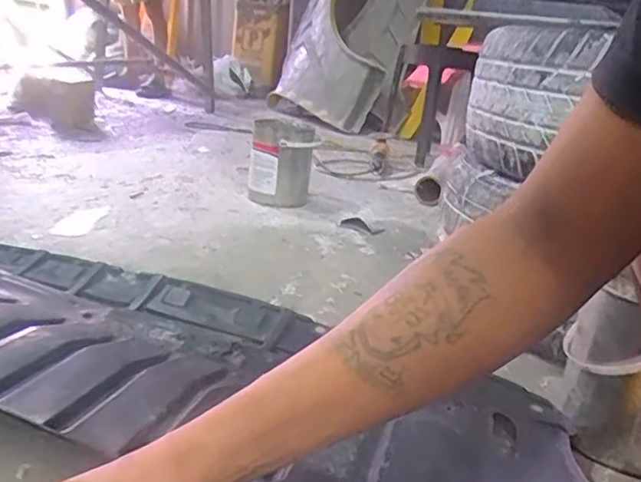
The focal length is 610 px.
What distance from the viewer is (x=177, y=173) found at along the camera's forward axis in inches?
67.62

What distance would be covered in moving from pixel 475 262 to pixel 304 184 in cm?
129.0

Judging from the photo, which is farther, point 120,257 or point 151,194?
point 151,194

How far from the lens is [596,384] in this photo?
732 millimetres

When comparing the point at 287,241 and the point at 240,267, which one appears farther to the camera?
the point at 287,241

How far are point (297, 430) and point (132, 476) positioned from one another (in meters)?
0.089

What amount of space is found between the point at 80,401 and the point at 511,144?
0.691 m

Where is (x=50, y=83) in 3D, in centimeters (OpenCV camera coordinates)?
(-91.7, -53.6, 207.4)

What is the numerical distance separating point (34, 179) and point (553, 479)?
1372mm

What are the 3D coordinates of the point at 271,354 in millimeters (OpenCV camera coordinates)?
(-65, 150, 801)

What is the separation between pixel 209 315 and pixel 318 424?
0.573 m

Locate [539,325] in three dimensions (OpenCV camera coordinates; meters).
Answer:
(0.129, 0.049, 0.358)

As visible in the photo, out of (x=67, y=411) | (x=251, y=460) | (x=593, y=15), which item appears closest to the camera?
(x=251, y=460)

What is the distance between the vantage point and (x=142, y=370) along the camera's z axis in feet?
2.286

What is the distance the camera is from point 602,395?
72.9 cm

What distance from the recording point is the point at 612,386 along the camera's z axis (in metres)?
0.728

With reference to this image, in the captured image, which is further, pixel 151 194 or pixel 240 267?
pixel 151 194

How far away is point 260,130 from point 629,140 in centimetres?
132.9

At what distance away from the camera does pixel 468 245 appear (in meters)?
0.360

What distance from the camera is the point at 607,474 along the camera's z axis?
2.257 feet

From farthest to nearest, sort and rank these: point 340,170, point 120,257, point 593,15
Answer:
1. point 340,170
2. point 120,257
3. point 593,15

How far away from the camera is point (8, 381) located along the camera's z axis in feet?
2.049

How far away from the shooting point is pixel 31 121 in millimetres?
2024
